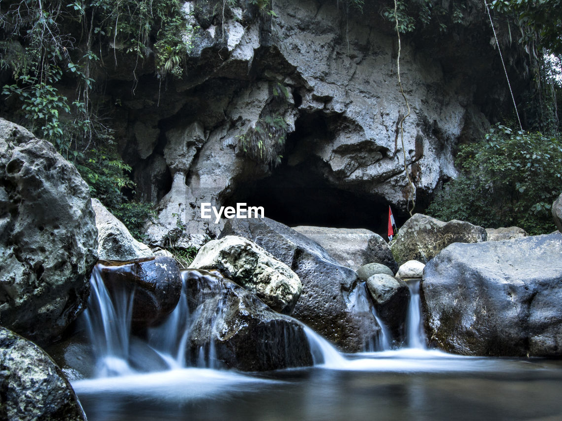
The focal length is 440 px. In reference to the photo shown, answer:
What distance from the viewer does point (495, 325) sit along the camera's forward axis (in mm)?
5324

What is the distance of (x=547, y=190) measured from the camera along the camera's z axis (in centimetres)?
1002

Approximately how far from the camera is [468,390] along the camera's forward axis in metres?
3.47

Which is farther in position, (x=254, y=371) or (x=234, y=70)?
(x=234, y=70)

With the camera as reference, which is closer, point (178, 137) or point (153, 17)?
point (153, 17)

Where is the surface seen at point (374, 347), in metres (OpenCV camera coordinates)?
(1.19, 1.74, 5.56)

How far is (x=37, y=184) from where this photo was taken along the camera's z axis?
3319 millimetres

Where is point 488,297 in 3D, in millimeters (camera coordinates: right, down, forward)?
(2581, 1086, 5433)

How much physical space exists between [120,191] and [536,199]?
9266 mm

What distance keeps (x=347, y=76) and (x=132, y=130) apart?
570cm

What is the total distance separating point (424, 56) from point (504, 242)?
815cm

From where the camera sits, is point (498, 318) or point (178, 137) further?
point (178, 137)

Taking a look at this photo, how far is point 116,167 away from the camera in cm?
909

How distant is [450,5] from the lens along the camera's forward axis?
11.4 metres

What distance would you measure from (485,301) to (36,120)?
25.4 ft

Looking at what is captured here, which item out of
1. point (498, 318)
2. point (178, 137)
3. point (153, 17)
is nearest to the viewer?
point (498, 318)

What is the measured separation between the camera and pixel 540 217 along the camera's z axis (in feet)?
33.0

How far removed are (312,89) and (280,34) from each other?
5.08ft

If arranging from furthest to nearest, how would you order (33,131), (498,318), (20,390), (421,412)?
(33,131) > (498,318) > (421,412) > (20,390)

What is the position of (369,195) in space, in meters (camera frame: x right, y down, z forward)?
(2.56, -0.44, 12.71)

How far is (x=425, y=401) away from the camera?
311cm

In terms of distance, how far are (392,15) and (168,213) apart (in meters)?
7.45

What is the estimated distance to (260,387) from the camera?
135 inches
